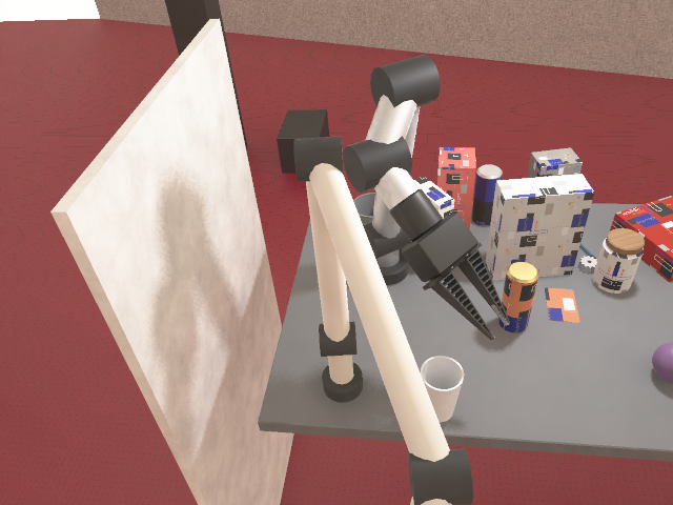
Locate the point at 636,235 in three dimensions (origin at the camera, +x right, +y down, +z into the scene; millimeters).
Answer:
(553, -32, 1040)

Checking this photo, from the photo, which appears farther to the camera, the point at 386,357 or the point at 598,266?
the point at 598,266

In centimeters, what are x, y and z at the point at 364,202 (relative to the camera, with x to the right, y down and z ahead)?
(6.2, -11.1, 125.2)

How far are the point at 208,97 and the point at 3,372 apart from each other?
179.3cm

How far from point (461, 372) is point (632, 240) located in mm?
439

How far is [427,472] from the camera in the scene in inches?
21.53

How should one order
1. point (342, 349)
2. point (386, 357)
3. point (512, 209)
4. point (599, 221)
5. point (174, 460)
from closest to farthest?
point (386, 357), point (342, 349), point (512, 209), point (599, 221), point (174, 460)

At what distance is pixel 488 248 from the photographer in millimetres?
1149

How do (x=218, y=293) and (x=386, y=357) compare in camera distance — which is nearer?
(x=386, y=357)

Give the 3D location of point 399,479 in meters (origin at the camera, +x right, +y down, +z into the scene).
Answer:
(0.202, 0.732, 1.824)

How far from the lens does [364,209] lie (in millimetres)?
1265

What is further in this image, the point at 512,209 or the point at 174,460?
the point at 174,460

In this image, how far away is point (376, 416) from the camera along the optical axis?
923 mm

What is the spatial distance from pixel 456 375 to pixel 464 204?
1.316ft

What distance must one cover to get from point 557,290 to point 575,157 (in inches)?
11.13

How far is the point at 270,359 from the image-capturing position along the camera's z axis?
5.331 ft

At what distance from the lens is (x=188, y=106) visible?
1000 millimetres

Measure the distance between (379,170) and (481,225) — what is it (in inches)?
20.59

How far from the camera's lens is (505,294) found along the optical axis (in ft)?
3.248

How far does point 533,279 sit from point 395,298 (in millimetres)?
278

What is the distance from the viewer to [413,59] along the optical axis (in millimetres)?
832

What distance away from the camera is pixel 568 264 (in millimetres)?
1116

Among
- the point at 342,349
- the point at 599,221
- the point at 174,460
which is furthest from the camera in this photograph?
the point at 174,460
